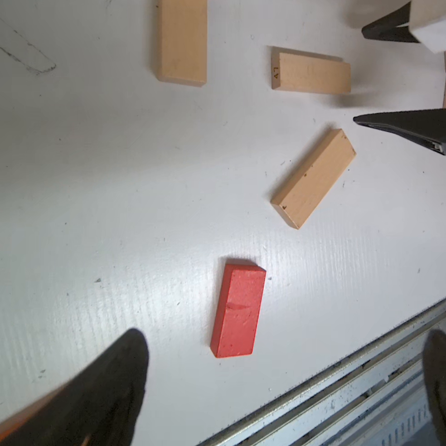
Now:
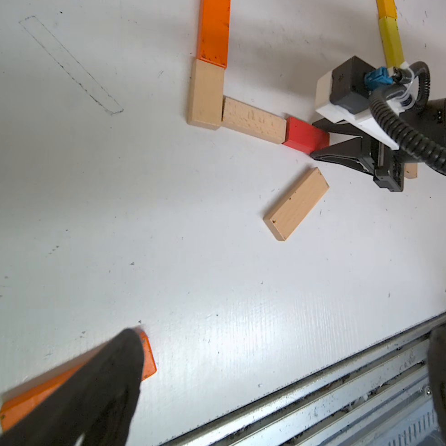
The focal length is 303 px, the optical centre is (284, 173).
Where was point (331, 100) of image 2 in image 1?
moved
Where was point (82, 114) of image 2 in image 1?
out of view
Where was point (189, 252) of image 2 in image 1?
[175, 255]
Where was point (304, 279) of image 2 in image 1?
[322, 267]
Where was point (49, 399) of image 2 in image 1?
on the gripper
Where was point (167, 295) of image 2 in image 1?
[150, 311]
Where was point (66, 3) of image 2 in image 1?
out of view
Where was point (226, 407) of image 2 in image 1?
[232, 418]
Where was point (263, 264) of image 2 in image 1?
[272, 257]
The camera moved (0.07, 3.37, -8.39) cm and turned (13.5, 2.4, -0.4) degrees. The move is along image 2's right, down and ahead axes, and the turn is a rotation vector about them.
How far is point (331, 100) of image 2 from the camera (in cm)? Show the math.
Match in image 1: it moved, so can't triangulate
Depth by eye: about 25.4 cm
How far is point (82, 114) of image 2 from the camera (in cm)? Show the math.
Match in image 1: out of view, so can't triangulate
Depth by eye: about 24.3 cm
